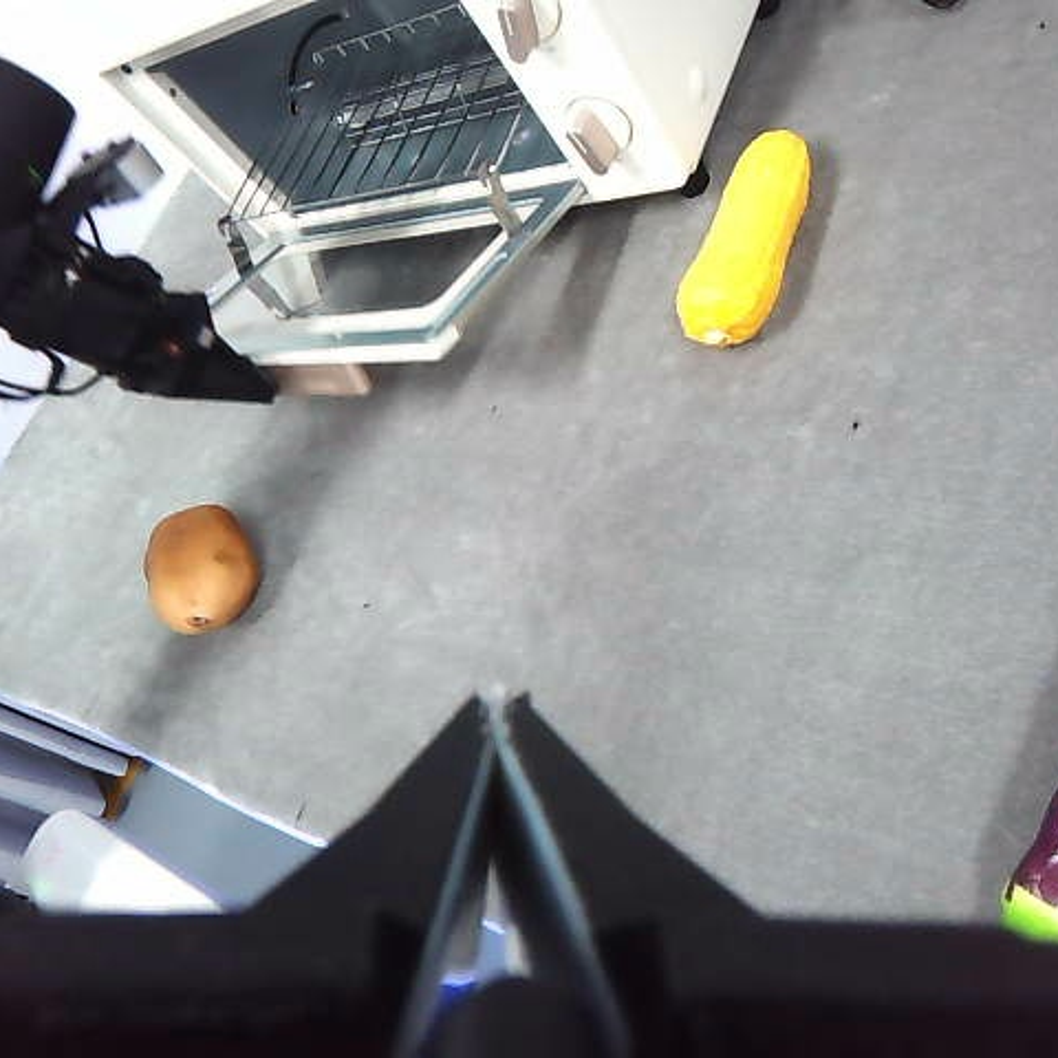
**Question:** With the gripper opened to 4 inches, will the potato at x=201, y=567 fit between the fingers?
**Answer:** Yes

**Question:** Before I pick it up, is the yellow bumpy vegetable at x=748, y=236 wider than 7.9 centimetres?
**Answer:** No

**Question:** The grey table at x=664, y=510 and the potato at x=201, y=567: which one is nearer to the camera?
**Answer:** Looks like the grey table.

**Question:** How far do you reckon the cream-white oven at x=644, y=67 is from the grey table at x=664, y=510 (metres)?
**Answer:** My estimate is 0.22 metres.

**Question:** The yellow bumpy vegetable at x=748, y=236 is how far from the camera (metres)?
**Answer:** The yellow bumpy vegetable at x=748, y=236 sits about 0.48 metres away.

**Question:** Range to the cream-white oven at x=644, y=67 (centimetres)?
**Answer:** It's roughly 49 centimetres from the lens.

